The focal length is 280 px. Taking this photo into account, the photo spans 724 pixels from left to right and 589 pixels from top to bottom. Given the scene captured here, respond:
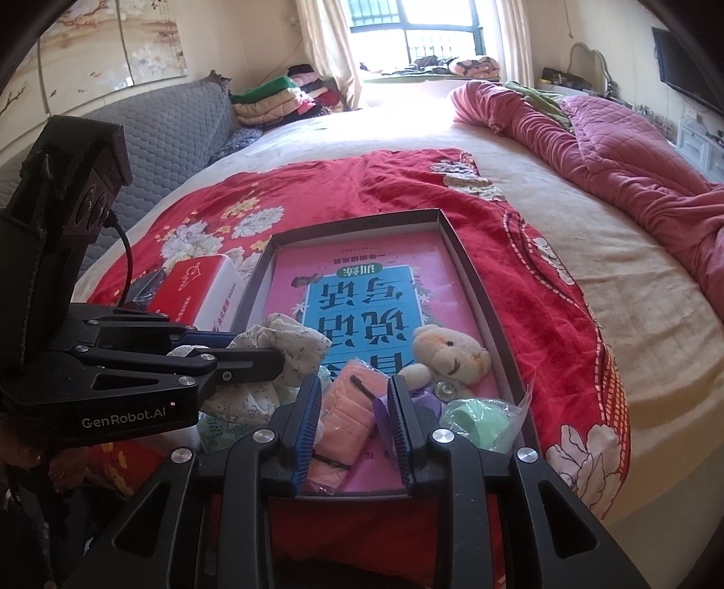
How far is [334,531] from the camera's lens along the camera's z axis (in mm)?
145

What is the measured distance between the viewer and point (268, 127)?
1561 mm

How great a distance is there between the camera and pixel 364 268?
0.32 m

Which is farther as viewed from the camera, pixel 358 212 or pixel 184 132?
pixel 184 132

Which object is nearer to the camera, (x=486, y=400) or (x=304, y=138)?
(x=486, y=400)

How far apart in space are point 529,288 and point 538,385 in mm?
108

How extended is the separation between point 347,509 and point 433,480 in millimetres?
126

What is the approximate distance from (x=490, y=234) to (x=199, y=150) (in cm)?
154.0

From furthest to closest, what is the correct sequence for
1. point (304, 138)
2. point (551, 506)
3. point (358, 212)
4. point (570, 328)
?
point (304, 138)
point (358, 212)
point (570, 328)
point (551, 506)

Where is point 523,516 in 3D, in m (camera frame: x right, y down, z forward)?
(0.041, 0.051, 0.046)

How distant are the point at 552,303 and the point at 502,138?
2.502ft

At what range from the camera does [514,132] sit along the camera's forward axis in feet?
2.05

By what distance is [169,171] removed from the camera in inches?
38.36

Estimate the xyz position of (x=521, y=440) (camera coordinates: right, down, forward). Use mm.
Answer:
(110, 87, 148)

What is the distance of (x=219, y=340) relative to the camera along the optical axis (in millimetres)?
153

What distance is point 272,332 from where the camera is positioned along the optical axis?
156mm

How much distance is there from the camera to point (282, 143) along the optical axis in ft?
3.47

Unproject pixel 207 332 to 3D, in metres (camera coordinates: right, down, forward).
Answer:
(-0.090, 0.013, 0.151)

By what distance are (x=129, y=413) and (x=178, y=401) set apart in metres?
0.02

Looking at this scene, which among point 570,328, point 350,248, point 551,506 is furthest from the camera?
point 350,248

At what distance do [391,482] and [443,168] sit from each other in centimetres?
56.0

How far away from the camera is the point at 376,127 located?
3.112 ft

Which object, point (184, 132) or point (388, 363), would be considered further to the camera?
point (184, 132)
